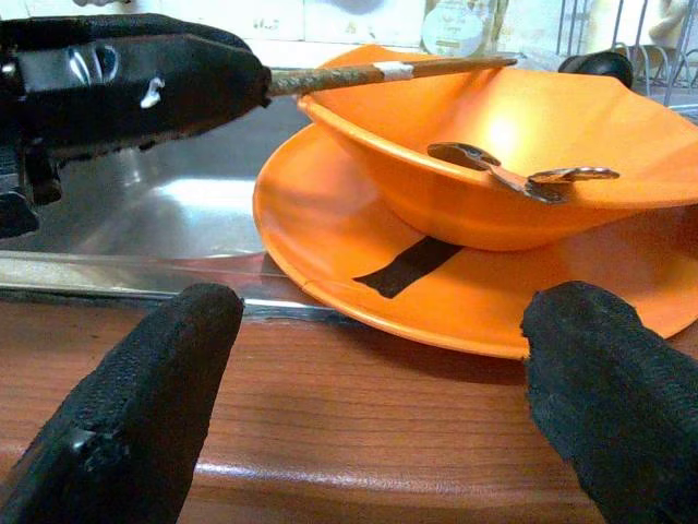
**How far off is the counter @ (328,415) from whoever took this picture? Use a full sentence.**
From the viewpoint of this photo, the counter @ (328,415) is 14.0 centimeters away.

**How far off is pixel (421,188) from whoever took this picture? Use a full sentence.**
From the viewpoint of this photo, pixel (421,188) is 16.0 centimeters away.

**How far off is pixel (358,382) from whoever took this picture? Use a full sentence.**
From the viewpoint of this photo, pixel (358,382) is 15.0 centimeters away.

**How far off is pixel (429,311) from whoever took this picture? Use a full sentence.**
From the viewpoint of this photo, pixel (429,311) is 15.8 centimeters away.

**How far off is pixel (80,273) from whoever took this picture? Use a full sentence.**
From the viewpoint of this photo, pixel (80,273) is 19.0 centimeters away.

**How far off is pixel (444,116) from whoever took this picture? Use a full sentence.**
From the viewpoint of this photo, pixel (444,116) is 27.0 centimeters away.

